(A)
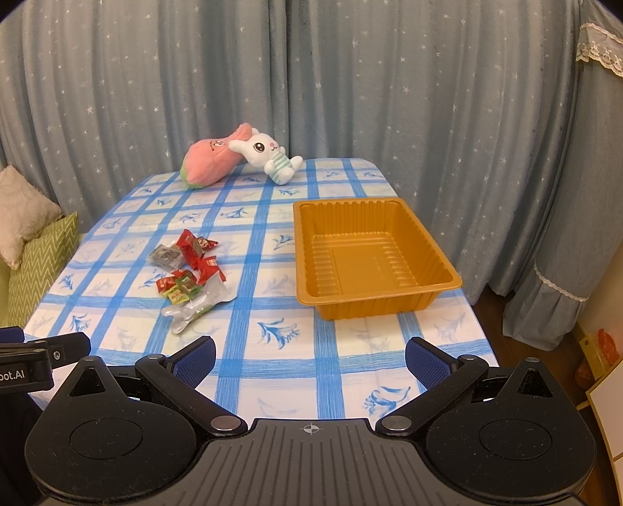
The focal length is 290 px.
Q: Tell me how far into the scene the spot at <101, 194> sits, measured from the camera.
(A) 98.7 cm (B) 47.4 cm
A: A
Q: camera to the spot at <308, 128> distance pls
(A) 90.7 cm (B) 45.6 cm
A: A
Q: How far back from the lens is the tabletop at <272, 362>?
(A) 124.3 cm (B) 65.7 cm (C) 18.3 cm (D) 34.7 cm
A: D
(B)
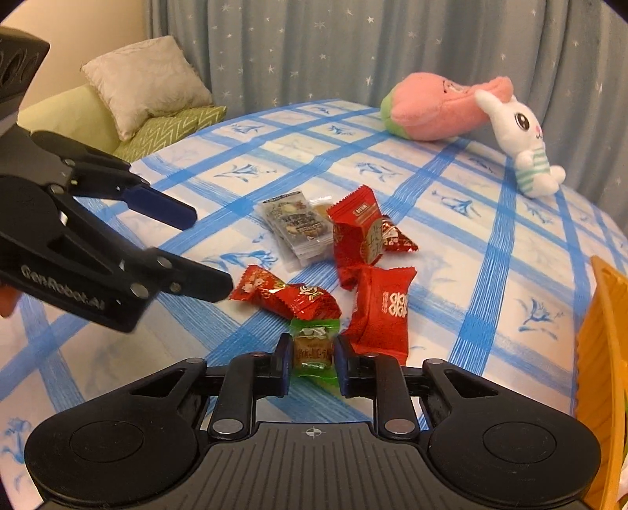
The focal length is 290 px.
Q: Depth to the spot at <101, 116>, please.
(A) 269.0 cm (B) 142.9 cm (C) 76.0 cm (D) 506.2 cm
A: C
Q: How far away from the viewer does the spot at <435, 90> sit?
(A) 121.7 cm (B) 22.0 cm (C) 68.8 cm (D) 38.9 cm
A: D
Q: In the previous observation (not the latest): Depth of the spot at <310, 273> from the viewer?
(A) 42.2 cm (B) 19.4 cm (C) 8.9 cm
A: A
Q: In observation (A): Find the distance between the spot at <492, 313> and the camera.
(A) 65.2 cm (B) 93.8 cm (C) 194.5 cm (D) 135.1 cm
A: D
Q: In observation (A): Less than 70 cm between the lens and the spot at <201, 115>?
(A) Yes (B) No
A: B
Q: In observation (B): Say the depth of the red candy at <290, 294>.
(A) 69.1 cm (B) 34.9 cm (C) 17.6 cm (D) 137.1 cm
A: C
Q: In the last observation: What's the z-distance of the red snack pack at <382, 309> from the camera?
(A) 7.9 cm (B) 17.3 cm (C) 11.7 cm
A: B
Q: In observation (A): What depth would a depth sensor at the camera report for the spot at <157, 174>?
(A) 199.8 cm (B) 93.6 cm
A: B
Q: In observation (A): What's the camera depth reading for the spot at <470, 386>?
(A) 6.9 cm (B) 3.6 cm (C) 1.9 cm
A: A
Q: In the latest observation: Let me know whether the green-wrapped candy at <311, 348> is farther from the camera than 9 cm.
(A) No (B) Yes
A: B
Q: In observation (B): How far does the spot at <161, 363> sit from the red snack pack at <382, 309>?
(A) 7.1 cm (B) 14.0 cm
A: B
